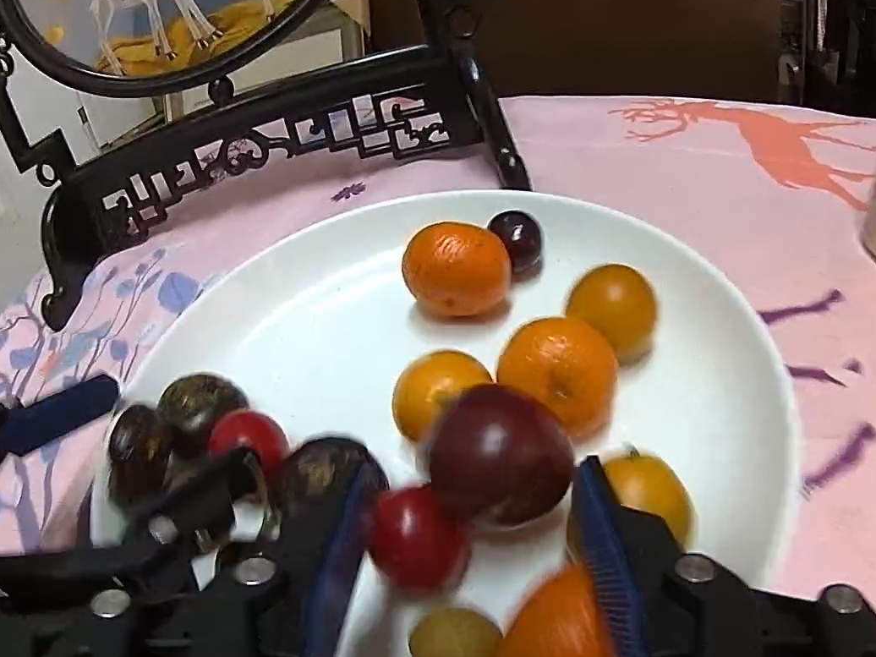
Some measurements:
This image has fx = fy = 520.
In this gripper camera view, is the dark brown fruit at (501,460) too wide to fit between fingers that open to 1.8 cm?
(A) No
(B) Yes
B
For the dark brown fruit at (501,460) to end up at the white plate at (314,326), does it shift right or left?
(A) right
(B) left
B
Is the white plate at (314,326) farther from the camera or closer to it than the dark brown fruit at (501,460)?
(A) closer
(B) farther
B
Vertical direction only, in the image: which way is the white plate at (314,326) from the dark brown fruit at (501,460), up or down?
(A) up
(B) down
A
